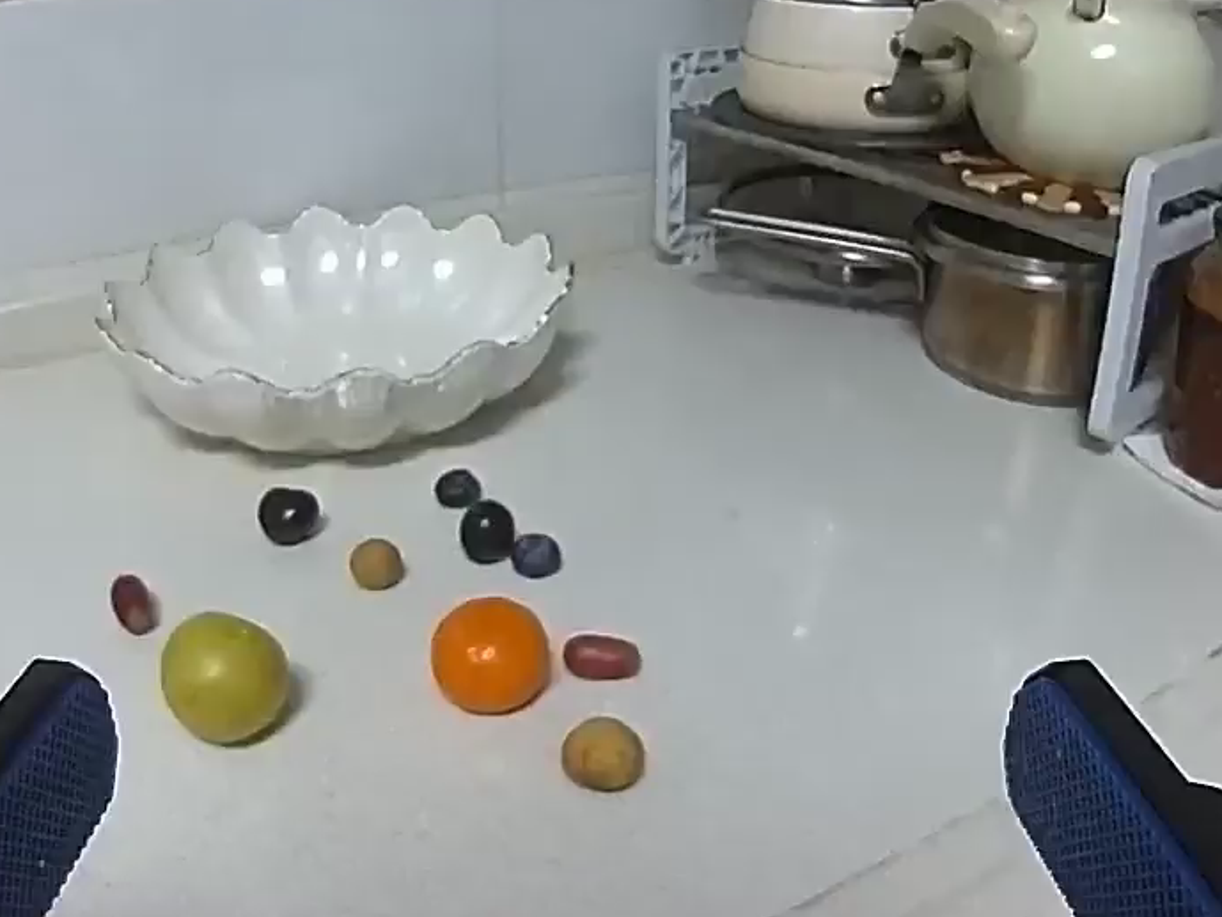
Prompt: Which is at a greater distance from the camera, the blueberry near (490, 534) or the small yellow fruit near (598, 751)? Answer in a sentence.
Response: Between the small yellow fruit near (598, 751) and the blueberry near (490, 534), the one that lies farther from the camera is the blueberry.

Prompt: How far back from the lens is the orange fruit near (490, 646)? (Unit: cm) Answer in a sentence.
Response: The orange fruit near (490, 646) has a depth from the camera of 39 cm.

Prompt: Let's figure out how wide the orange fruit near (490, 646) is. (Unit: cm) Answer in a sentence.
Response: The orange fruit near (490, 646) is approximately 4 cm in width.

Prompt: What's the distance between the small yellow fruit near (598, 751) and the green fruit near (224, 671)? (Unit: cm) Answer in a sentence.
Response: The 3D distance between the small yellow fruit near (598, 751) and the green fruit near (224, 671) comes to 14 cm.

Prompt: What depth would a depth sensor at the camera report for the green fruit near (224, 671)? (Unit: cm) Answer in a sentence.
Response: The green fruit near (224, 671) has a depth from the camera of 37 cm.

